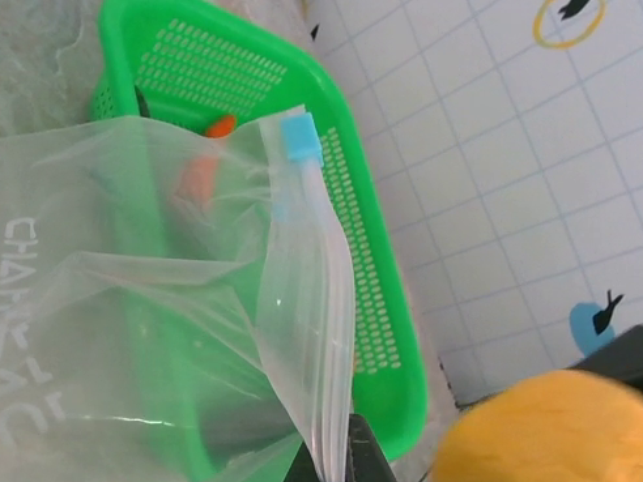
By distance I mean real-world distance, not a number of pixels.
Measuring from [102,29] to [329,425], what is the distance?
1.054 ft

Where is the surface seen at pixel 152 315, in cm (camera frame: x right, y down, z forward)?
(-11.1, 4.9, 33.7)

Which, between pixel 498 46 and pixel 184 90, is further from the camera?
pixel 498 46

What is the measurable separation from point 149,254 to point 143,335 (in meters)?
0.054

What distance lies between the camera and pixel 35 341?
321 millimetres

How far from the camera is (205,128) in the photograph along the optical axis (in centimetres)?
50.0

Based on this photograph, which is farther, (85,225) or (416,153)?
(416,153)

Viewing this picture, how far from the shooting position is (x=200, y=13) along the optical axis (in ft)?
1.310

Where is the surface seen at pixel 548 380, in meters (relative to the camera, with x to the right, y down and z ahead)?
(0.055, 0.034, 0.121)

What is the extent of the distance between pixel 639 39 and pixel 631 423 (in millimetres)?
624

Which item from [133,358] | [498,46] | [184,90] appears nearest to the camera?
[133,358]

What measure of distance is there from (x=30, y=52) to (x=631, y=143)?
2.043 ft

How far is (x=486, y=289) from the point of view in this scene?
0.723 m

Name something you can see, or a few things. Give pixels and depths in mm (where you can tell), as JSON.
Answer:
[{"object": "basket", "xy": [243, 56], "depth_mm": 456}, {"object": "zipper", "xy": [303, 140]}]

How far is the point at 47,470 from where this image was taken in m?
0.298

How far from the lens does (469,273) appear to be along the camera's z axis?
2.403ft

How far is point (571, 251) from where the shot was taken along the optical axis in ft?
2.147

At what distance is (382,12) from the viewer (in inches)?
29.44
